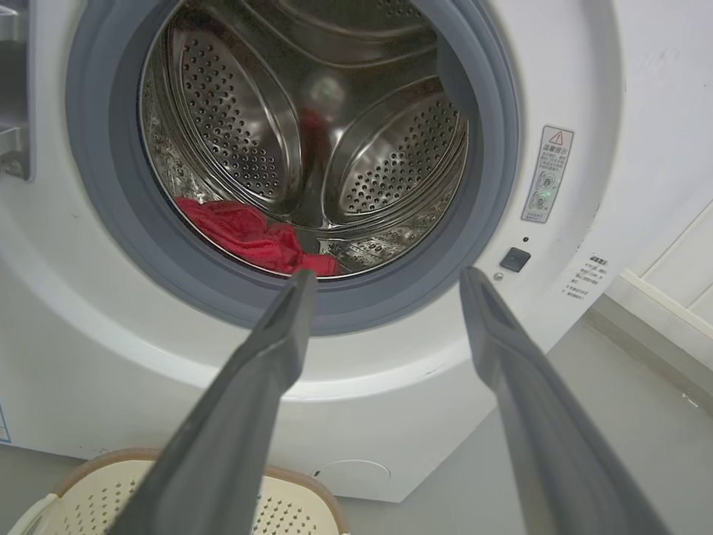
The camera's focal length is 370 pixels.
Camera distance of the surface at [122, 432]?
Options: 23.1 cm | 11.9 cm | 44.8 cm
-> 44.8 cm
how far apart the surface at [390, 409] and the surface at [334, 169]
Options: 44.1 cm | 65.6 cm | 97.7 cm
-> 44.1 cm
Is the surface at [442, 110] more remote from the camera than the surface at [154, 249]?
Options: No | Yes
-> Yes
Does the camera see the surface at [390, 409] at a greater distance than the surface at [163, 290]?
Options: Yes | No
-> Yes
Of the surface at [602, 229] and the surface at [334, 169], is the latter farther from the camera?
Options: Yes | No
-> Yes
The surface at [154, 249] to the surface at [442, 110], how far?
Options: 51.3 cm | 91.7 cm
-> 51.3 cm
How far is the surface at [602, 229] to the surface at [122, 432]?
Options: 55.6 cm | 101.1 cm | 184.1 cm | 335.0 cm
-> 55.6 cm
